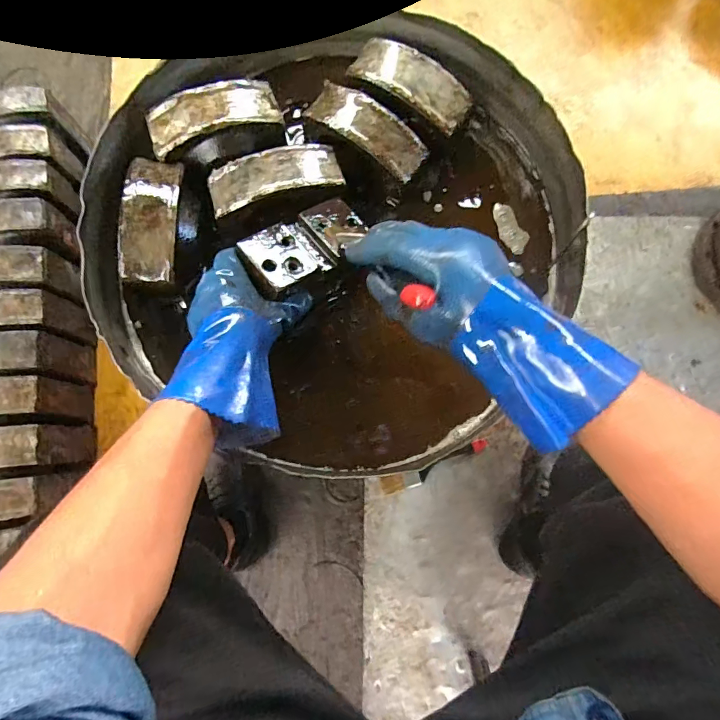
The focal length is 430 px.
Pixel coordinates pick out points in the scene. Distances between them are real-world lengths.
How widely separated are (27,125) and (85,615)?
36.68 inches

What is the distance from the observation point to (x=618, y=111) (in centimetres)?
102.9

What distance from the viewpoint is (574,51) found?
1.018m

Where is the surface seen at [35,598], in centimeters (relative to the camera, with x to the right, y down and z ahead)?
(-16.8, 12.3, 22.4)

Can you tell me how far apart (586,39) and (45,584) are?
4.510 ft

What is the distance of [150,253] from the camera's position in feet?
1.605

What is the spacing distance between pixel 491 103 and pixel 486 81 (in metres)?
0.028

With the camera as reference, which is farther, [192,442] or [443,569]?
[443,569]

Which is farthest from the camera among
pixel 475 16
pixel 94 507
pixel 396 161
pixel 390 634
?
pixel 475 16

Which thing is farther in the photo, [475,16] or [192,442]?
[475,16]

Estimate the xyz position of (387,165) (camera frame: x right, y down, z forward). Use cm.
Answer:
(3.3, -23.4, 52.3)

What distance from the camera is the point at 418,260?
321 mm

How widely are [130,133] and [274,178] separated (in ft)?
0.653

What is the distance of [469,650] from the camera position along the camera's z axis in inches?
30.21

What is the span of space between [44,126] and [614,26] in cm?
126.9

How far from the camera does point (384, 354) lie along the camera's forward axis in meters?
0.603

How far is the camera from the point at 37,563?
0.242 meters

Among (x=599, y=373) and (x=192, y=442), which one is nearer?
(x=599, y=373)

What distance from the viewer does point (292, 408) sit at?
1.961 feet

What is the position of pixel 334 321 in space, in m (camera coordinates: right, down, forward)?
(-0.035, -0.052, 0.590)

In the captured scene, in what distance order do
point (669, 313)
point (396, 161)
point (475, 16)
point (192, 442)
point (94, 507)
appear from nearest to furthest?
point (94, 507) → point (192, 442) → point (396, 161) → point (669, 313) → point (475, 16)

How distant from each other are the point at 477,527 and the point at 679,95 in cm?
110.4

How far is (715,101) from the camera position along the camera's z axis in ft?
3.405
